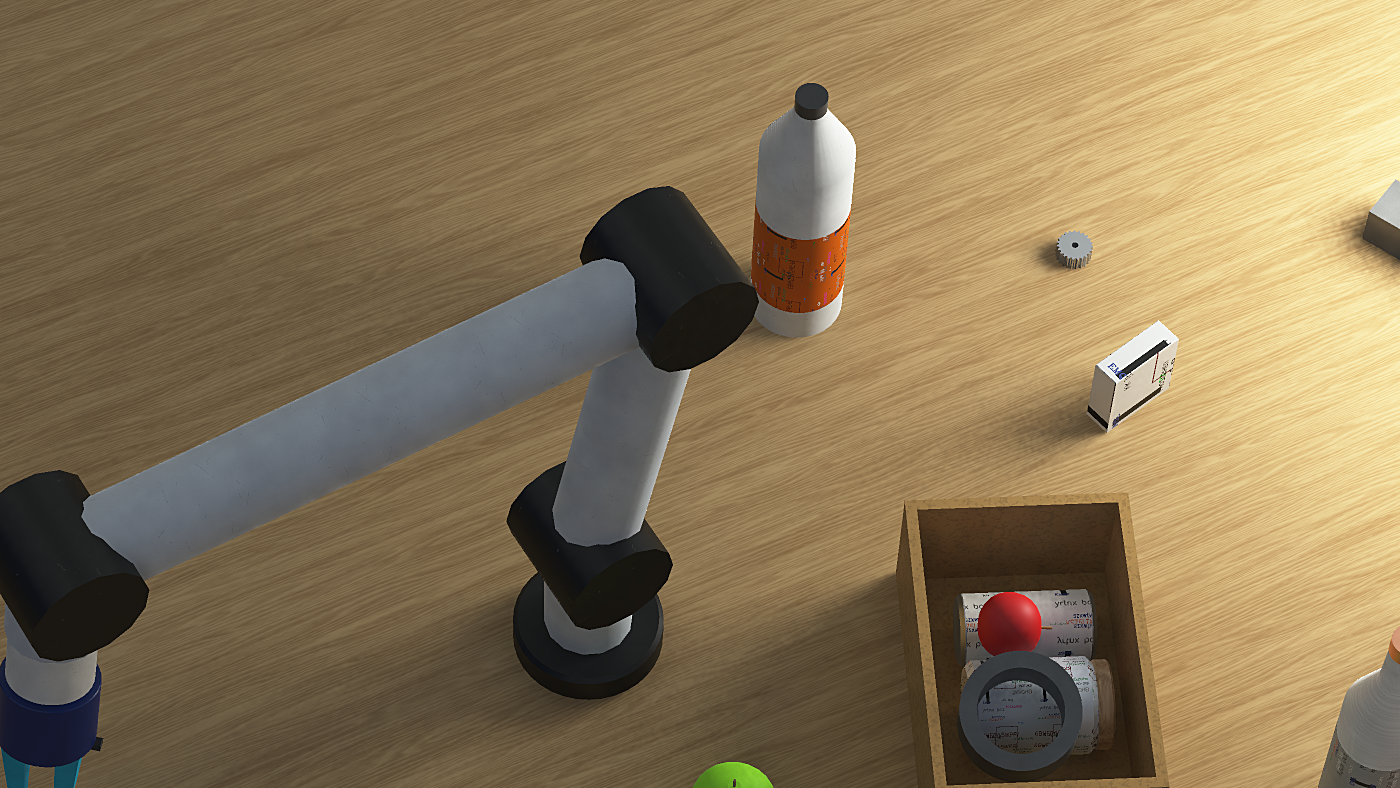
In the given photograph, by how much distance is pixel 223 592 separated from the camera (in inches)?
154.92

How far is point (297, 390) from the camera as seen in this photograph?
4.062 m

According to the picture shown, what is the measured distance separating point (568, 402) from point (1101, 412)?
49.6 centimetres

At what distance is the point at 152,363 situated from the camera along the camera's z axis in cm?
407.5

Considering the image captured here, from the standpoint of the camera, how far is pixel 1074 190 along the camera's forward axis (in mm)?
4221

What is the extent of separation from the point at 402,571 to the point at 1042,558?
22.84 inches

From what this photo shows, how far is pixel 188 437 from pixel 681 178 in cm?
55.1

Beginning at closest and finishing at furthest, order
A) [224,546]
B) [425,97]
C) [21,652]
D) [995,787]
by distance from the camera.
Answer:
[21,652] < [995,787] < [224,546] < [425,97]

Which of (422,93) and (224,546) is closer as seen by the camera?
(224,546)

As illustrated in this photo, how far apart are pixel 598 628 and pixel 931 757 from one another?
325mm

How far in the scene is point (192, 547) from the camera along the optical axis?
3.441m

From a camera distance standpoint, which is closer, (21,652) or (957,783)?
(21,652)

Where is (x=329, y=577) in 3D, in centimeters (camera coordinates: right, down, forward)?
(-33.6, 16.6, 394.7)

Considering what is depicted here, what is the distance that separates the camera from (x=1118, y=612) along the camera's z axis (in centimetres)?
389.5

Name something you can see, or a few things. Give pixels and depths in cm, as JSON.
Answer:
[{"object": "bottle", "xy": [802, 217], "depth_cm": 395.7}]

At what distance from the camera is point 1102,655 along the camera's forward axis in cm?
392.1

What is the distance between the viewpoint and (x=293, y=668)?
389.2 centimetres

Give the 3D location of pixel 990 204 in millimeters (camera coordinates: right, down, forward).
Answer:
(281, -183, 4209)
